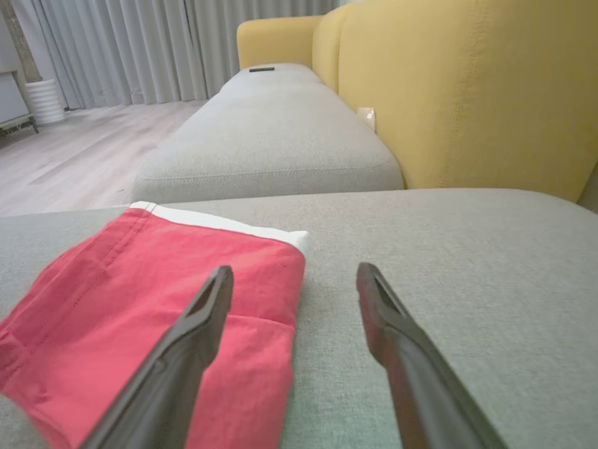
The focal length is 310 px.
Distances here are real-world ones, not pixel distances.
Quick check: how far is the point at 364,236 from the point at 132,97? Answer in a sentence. The distance is about 391.7cm.
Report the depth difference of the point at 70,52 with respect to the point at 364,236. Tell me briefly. Roughly 287.6cm.
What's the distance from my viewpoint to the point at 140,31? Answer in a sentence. That's 314.1cm.
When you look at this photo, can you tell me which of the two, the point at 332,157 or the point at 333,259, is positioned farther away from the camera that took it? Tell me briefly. Looks like the point at 332,157.
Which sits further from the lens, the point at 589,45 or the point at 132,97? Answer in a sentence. The point at 132,97 is deeper.
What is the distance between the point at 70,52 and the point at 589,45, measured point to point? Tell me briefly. 419.3cm
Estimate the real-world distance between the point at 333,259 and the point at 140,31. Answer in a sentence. It comes to 384.4cm.
